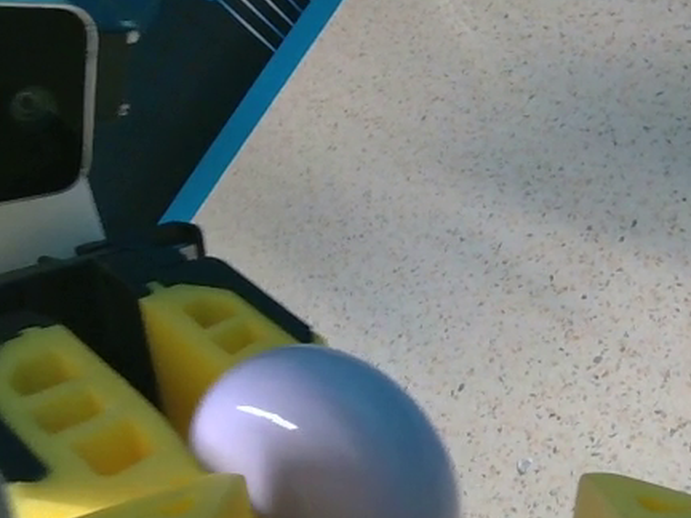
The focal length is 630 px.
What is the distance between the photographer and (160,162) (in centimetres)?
71.7

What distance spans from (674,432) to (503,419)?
0.093m

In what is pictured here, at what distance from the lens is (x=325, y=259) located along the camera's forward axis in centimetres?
51.1

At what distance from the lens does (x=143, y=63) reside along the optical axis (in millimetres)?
669

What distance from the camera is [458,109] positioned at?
0.488 metres

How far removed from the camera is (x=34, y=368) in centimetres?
12.0

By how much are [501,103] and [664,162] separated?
0.462 feet

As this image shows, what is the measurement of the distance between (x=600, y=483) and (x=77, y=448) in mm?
81

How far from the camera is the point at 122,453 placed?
0.356ft

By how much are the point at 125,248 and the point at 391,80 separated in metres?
0.437

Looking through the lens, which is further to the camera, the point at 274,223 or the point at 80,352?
the point at 274,223

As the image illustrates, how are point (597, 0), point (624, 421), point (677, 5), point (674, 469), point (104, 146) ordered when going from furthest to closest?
point (104, 146), point (597, 0), point (677, 5), point (624, 421), point (674, 469)

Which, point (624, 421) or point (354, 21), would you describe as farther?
point (354, 21)

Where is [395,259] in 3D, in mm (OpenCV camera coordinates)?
(38, 1, 461)

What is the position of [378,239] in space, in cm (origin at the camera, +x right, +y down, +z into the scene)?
(2.6, -1.5, 48.2)

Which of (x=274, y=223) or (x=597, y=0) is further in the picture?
(x=274, y=223)

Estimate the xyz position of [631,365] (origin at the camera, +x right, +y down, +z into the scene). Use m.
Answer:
(0.151, 0.056, 0.318)

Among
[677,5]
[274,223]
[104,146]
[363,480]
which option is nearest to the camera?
[363,480]

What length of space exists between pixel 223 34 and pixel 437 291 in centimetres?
43.2

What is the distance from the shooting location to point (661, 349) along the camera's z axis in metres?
0.311

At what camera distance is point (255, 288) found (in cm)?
15.2

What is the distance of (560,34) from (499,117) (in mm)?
77

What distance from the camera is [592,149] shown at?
1.286 ft
